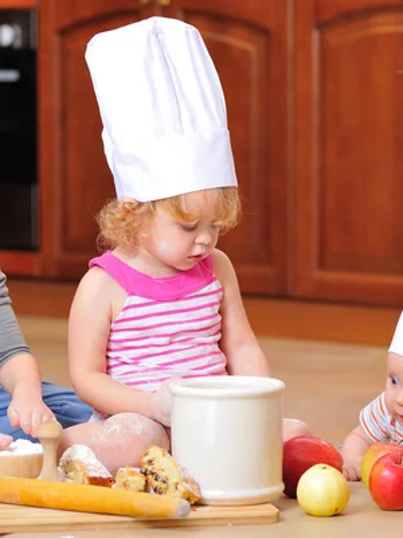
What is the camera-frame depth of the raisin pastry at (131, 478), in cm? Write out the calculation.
Opposite edges: (112, 484), (146, 484)
True size parallel to the image plane ≈ 4.8 cm
Apparent size = 146 − 112 = 34 px
Focal length ≈ 2270 px
Depth = focal length × true size ÷ apparent size = 2270 × 4.8 ÷ 34 = 320.5 cm
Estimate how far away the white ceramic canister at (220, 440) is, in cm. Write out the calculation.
Opposite edges: (227, 375), (227, 504)
True size parallel to the image plane ≈ 17.9 cm
Apparent size = 504 − 375 = 129 px
Depth = focal length × true size ÷ apparent size = 2270 × 17.9 ÷ 129 = 315.0 cm
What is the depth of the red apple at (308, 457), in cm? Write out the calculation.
Opposite edges: (294, 437), (294, 498)
True size parallel to the image plane ≈ 9.0 cm
Apparent size = 498 − 437 = 61 px
Depth = focal length × true size ÷ apparent size = 2270 × 9.0 ÷ 61 = 334.9 cm
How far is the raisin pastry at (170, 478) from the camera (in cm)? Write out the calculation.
Opposite edges: (147, 450), (196, 503)
True size parallel to the image plane ≈ 10.1 cm
Apparent size = √((196 − 147)² + (503 − 450)²) = 72 px
Depth = focal length × true size ÷ apparent size = 2270 × 10.1 ÷ 72 = 318.4 cm
